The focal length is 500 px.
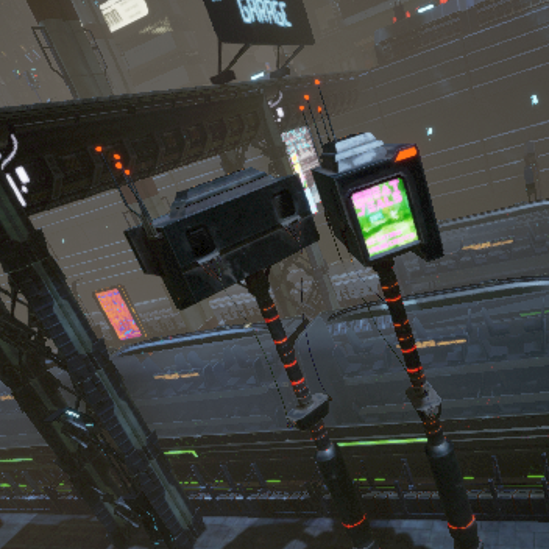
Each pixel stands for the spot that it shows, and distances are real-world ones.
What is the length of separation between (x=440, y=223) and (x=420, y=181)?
12.8m

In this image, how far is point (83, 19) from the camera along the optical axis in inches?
1753

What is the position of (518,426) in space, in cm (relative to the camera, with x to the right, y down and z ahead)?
(614, 383, 1141)

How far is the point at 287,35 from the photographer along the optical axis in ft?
66.5

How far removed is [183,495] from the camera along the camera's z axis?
1491cm

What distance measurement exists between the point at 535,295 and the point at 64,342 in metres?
14.7

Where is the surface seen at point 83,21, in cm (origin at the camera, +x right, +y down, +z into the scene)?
(-1433, -1950, 4459)

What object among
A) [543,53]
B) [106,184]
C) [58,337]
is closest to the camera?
[58,337]

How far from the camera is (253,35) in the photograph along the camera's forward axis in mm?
17979

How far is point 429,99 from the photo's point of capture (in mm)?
32021

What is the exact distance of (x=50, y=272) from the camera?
13.2 metres

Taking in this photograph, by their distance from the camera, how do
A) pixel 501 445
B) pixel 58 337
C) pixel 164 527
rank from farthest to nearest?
pixel 164 527
pixel 58 337
pixel 501 445

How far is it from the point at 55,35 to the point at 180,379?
19.3 metres

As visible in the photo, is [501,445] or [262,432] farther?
[262,432]

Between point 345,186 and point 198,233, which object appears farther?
point 198,233

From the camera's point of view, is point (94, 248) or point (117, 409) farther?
point (94, 248)

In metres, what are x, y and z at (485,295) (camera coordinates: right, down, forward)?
(5.24, 0.53, 11.65)

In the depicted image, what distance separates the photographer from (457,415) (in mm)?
12185

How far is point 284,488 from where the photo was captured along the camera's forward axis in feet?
56.3

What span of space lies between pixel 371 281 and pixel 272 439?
18095 millimetres

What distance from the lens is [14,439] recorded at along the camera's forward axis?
2182 centimetres

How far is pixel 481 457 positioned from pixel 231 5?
15.7 metres

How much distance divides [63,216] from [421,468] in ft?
146
